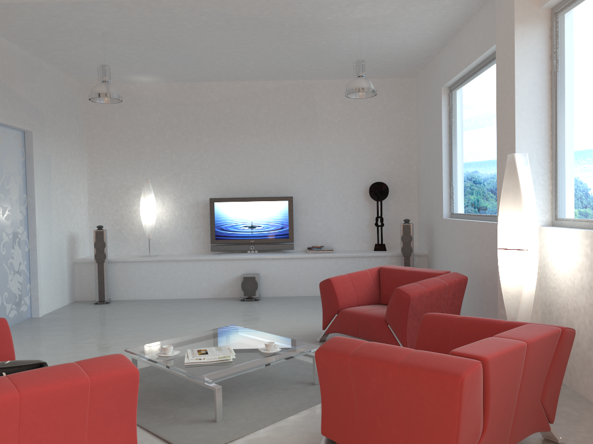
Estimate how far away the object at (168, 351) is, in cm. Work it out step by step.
Opposite edges: (157, 353), (179, 352)
Real size ≈ 17.3 cm
Size in the image = √((179 - 157)² + (353 - 352)²) = 22 px
Focal length ≈ 510 px
Distance = focal length · real size / size in the image = 510 · 17.3 / 22 = 401.0 cm
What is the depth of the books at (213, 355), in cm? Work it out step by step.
Opposite edges: (184, 358), (235, 353)
Real size ≈ 38.0 cm
Size in the image = √((235 - 184)² + (358 - 353)²) = 51 px
Distance = focal length · real size / size in the image = 510 · 38.0 / 51 = 380.0 cm
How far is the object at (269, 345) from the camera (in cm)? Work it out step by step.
Opposite edges: (258, 349), (281, 349)
Real size ≈ 17.5 cm
Size in the image = 281 - 258 = 23 px
Distance = focal length · real size / size in the image = 510 · 17.5 / 23 = 388.0 cm
